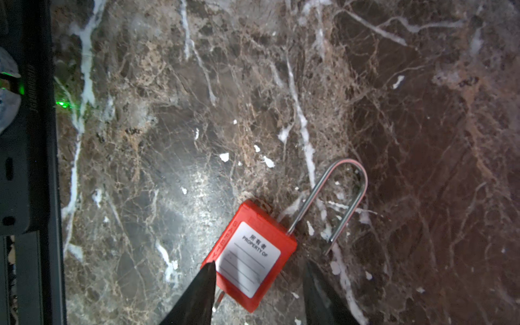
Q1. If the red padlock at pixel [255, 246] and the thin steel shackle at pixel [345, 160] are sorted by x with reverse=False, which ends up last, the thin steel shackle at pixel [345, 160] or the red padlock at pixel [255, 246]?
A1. The thin steel shackle.

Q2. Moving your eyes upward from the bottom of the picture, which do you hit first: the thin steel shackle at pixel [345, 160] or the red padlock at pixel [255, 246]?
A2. The red padlock.

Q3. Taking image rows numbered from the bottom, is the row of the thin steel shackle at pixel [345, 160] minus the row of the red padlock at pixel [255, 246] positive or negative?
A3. Positive.

